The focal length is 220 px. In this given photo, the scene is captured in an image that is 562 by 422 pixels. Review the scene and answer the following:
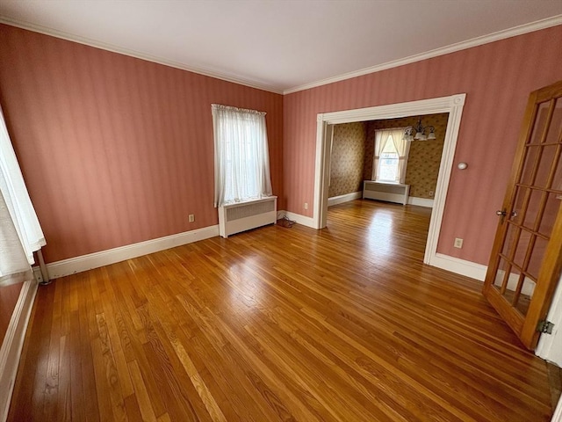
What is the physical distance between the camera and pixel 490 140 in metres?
2.38

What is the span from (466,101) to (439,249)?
5.73ft

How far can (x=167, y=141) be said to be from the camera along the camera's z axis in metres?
3.12

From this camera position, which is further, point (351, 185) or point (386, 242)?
point (351, 185)

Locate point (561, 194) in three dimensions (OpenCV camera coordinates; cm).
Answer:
(205, -12, 163)

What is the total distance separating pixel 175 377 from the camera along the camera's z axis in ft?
4.78

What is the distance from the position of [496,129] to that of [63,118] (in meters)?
4.57

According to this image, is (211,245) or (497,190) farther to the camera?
(211,245)

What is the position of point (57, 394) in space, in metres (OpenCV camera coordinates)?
(-1.36, 1.11, 1.35)

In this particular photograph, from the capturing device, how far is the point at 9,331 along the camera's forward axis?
5.11 ft

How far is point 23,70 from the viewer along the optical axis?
2.13 m

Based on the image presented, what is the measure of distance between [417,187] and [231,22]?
6177mm

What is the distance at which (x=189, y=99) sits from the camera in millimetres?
3201

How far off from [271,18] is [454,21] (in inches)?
64.9

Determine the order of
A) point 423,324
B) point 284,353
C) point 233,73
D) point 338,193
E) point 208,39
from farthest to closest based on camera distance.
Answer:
point 338,193
point 233,73
point 208,39
point 423,324
point 284,353

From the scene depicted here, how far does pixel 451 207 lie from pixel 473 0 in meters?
1.96

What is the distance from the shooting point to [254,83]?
3.81 metres

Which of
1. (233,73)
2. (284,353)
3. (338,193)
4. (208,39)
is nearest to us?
(284,353)

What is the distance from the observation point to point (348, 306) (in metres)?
2.15

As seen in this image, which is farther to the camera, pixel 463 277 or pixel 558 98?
pixel 463 277

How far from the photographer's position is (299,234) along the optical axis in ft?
13.3

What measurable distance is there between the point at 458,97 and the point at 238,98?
9.95 ft

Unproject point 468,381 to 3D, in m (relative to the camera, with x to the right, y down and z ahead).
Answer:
(1.22, 1.11, 1.45)
